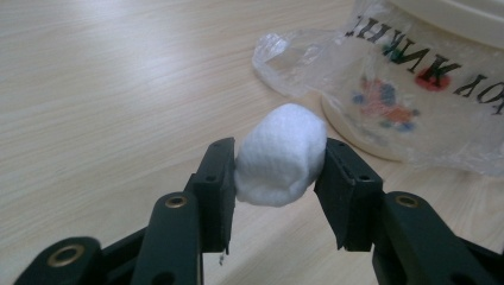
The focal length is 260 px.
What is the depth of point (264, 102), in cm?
27.2
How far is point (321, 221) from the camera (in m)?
0.20
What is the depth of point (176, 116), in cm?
24.0
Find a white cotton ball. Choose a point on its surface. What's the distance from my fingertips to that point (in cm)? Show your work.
Where the fingertips would meet: at (274, 159), depth ≈ 11.4 cm
White cotton ball: at (282, 156), depth ≈ 8.7 cm
Ahead = object depth - fingertip depth = 8.7 - 11.4 = -2.7 cm
Right of the fingertips ≈ 0.1 cm
Down from the fingertips ≈ -0.3 cm
Total distance = √(ahead² + right² + down²) = √((-2.7)² + 0.1² + (-0.3)²) = 2.7 cm
